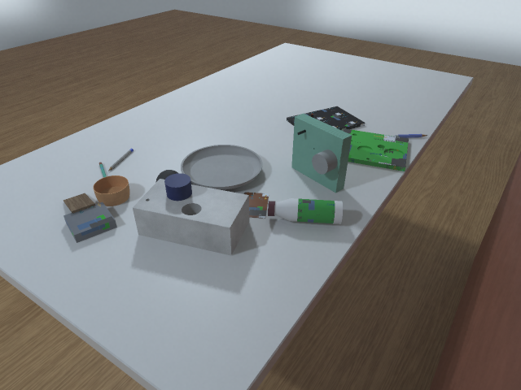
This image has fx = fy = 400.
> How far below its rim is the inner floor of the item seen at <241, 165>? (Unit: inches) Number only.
0.7
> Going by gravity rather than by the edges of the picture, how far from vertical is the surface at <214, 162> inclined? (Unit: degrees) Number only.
90
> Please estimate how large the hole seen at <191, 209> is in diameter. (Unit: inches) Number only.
1.4
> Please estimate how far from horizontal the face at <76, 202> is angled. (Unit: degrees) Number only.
14
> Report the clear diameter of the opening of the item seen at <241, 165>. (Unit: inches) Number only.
7.1
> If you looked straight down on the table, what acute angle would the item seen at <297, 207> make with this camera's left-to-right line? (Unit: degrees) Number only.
5
